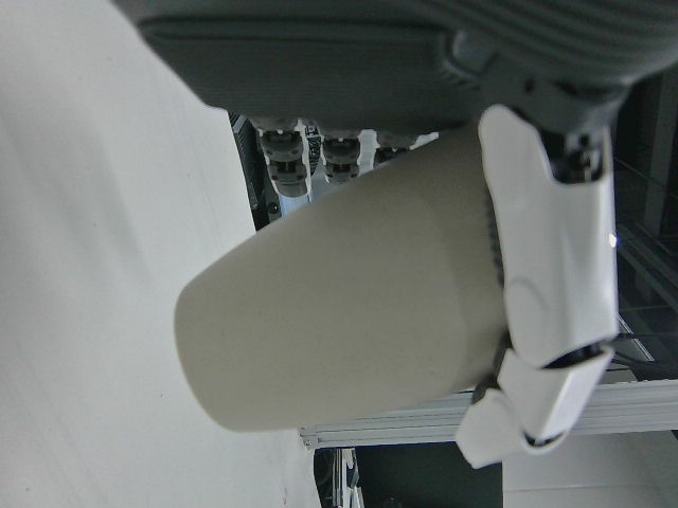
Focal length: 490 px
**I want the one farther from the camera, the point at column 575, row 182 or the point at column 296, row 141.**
point at column 296, row 141

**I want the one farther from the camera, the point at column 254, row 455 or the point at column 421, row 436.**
point at column 421, row 436

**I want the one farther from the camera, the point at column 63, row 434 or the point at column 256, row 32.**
point at column 63, row 434

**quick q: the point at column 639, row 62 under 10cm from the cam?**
Yes.

